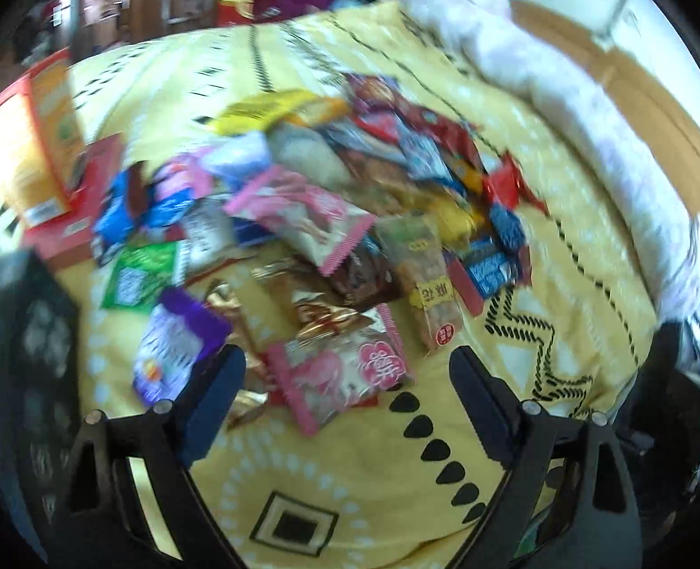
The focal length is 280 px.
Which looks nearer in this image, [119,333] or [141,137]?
[119,333]

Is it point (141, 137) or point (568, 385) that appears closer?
point (568, 385)

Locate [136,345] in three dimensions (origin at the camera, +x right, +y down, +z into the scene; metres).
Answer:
(-0.126, 0.037, 0.123)

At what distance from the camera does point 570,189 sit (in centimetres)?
34.7

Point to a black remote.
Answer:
(31, 352)

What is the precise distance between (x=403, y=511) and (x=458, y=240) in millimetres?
184

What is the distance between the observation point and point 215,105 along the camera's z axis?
0.266 metres

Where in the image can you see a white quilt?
[595,142]

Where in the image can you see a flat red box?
[75, 218]

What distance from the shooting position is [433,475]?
0.386 feet

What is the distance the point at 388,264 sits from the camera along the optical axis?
0.165 metres

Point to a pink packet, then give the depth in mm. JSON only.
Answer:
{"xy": [344, 379], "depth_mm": 135}

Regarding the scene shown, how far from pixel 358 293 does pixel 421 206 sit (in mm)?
87

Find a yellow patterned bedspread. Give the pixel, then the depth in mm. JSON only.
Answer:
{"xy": [357, 486], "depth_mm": 111}

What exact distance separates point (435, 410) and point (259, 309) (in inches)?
4.64

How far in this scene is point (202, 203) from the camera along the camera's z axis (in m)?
0.158

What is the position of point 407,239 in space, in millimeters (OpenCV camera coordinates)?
(36, -28, 167)

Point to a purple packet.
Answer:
[178, 343]

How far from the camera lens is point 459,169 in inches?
9.11

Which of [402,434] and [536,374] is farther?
[536,374]

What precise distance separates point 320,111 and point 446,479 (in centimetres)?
30.6

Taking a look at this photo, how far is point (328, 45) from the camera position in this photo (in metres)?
0.516

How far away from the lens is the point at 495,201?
215 mm
